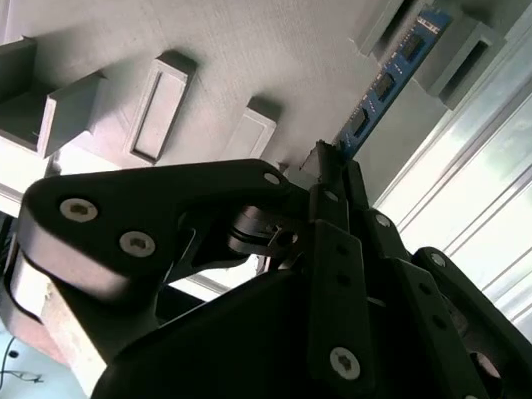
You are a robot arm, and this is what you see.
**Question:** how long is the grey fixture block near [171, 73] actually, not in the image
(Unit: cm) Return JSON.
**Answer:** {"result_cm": 5.8}

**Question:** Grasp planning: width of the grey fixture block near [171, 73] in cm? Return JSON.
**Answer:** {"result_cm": 1.8}

